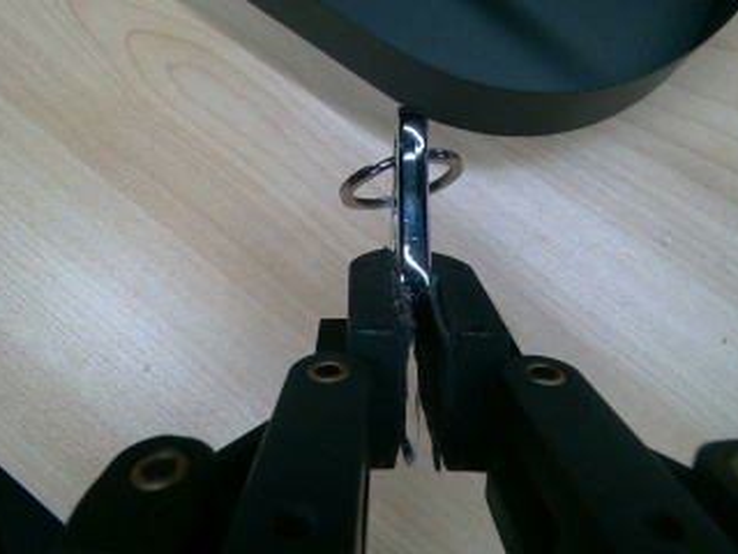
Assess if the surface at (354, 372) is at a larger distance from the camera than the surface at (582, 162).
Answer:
Nope.
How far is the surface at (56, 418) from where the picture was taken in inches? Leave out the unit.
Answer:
6.3
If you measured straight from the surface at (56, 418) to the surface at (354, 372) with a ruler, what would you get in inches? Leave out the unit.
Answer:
5.3
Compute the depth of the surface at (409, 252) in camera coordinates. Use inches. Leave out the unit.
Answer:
3.5
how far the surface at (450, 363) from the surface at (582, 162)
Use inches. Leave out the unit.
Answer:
4.9
